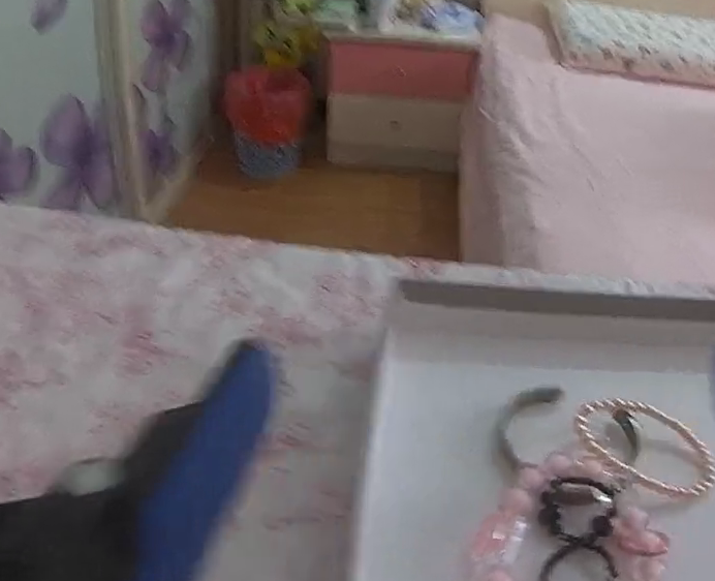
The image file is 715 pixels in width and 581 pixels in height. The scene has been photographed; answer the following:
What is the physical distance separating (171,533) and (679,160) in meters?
1.37

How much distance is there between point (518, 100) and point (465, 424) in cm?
129.2

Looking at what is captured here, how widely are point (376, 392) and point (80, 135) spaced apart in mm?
1312

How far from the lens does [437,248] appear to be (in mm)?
1713

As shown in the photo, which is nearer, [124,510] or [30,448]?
[124,510]

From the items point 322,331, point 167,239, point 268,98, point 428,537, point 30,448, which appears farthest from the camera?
point 268,98

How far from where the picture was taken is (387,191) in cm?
194.4

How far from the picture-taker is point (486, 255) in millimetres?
1190

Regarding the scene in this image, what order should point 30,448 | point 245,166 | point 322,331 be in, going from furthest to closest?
point 245,166, point 322,331, point 30,448

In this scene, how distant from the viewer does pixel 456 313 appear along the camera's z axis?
0.34 meters

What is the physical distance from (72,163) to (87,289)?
112.2 cm

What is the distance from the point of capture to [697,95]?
4.932 ft

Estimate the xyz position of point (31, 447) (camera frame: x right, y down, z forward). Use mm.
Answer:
(-162, 81, 276)

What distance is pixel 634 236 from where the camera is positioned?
988 mm

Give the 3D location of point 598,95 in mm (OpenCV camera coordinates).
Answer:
(606, -490, 1471)

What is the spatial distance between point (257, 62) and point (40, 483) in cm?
205.9

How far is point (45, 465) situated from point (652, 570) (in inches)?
10.49

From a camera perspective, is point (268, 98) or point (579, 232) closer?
point (579, 232)

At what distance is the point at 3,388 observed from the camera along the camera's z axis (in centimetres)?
30.3

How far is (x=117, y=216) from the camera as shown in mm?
1597

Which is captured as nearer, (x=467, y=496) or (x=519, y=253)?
(x=467, y=496)

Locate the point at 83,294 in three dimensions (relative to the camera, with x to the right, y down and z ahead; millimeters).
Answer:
(-171, 8, 369)

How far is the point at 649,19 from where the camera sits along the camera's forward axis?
1724 mm
